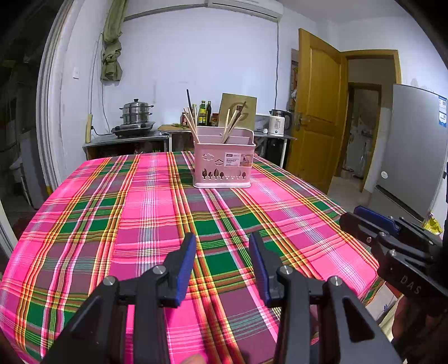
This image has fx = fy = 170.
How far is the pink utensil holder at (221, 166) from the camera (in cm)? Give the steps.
Physical span: about 13.8 cm
Edges: (194, 156), (253, 158)
Span in the image = sqrt((253 - 194)^2 + (158 - 156)^2) = 59 px
Distance = focal length * physical span / span in the image = 170 * 13.8 / 59 = 39.8 cm
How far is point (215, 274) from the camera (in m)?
0.20
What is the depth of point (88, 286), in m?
0.14
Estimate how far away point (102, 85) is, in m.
1.07
